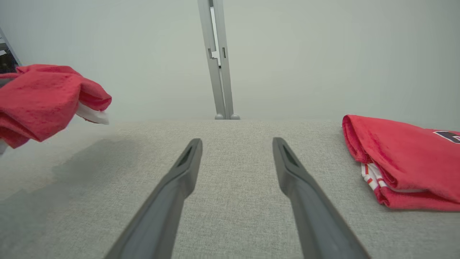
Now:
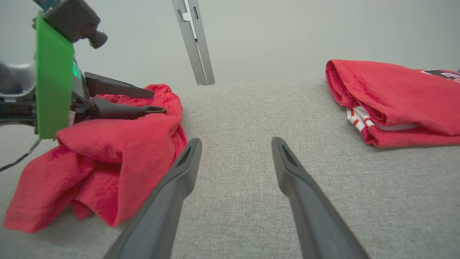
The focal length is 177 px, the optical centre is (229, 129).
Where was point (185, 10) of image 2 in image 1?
[215, 49]
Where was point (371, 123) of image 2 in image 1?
[384, 184]
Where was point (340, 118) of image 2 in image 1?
[354, 172]
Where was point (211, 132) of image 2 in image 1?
[233, 172]
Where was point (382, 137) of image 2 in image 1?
[393, 199]
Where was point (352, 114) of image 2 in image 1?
[366, 171]
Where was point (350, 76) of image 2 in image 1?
[366, 133]
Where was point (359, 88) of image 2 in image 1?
[373, 146]
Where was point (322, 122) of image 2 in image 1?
[337, 175]
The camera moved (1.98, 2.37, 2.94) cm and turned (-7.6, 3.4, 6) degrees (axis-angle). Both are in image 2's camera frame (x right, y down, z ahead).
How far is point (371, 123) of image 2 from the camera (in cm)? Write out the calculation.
Same point in image 1: (384, 184)
Lens distortion: too large to triangulate
Estimated depth ≈ 18.1 cm
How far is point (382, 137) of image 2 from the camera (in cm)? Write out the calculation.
Same point in image 1: (393, 199)
Lens distortion: too large to triangulate
Estimated depth ≈ 16.8 cm
